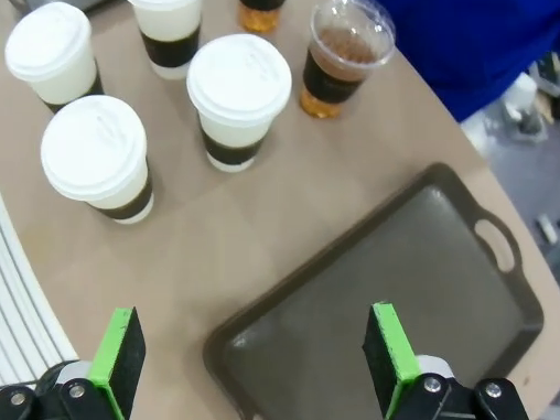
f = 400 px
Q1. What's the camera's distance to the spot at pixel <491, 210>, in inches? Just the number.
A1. 21

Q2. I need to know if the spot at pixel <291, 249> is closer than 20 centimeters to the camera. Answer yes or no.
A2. no

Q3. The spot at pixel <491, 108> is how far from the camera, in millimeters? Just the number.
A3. 1782

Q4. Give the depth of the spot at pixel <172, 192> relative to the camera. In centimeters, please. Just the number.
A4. 45

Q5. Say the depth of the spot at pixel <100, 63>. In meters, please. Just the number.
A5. 0.48

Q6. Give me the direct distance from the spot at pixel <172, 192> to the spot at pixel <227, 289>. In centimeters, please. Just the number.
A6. 13

